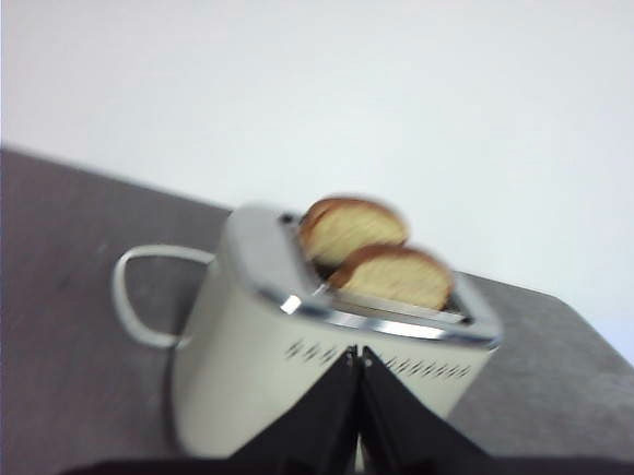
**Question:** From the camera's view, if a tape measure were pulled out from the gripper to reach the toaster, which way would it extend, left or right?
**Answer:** Left

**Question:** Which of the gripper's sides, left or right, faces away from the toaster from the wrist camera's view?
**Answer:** Right

